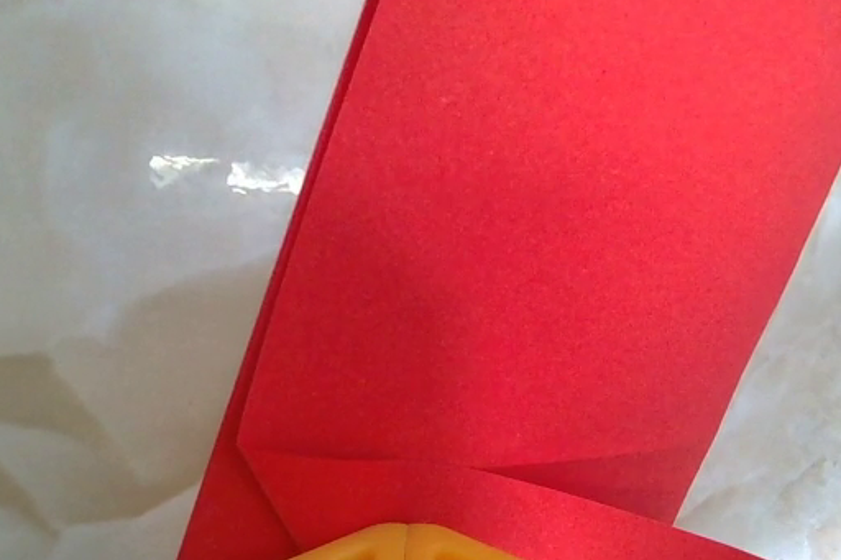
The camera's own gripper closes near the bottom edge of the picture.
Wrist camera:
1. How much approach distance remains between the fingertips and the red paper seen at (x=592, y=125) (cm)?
2.2 cm
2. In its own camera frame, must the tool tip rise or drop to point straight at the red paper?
up
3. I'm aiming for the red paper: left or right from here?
right
